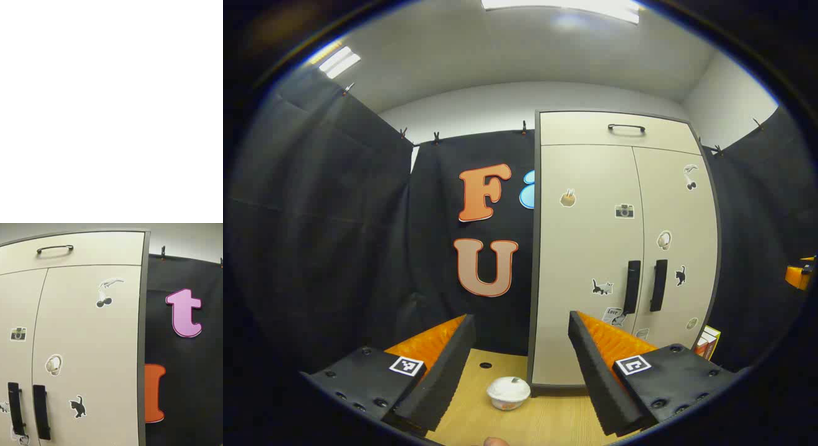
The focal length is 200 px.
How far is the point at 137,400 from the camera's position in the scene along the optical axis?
45.6 cm

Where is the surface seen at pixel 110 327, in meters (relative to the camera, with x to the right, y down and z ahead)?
(-0.002, -0.021, 0.502)

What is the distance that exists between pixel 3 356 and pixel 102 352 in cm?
29.2

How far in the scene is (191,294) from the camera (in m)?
1.327

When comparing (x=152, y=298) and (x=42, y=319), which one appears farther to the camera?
(x=152, y=298)

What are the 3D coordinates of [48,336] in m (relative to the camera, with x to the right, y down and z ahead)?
(-0.167, 0.002, 0.511)

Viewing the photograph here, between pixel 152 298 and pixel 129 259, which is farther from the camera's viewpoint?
pixel 152 298

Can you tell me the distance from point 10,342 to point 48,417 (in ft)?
0.820

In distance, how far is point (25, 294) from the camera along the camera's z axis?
55.0cm

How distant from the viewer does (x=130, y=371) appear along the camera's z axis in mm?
472

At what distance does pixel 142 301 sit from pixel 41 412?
40.9 centimetres

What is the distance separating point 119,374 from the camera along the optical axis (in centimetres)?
47.4

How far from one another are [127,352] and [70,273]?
12.11 inches

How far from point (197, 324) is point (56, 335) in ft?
3.403

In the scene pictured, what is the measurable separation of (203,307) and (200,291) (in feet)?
0.508

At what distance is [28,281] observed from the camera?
1.840 ft

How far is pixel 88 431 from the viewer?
450mm

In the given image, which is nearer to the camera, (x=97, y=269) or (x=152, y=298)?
(x=97, y=269)

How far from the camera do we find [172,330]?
1.210 metres

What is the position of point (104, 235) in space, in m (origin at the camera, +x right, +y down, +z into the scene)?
(-0.046, -0.368, 0.590)

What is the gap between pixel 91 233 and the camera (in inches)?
23.51
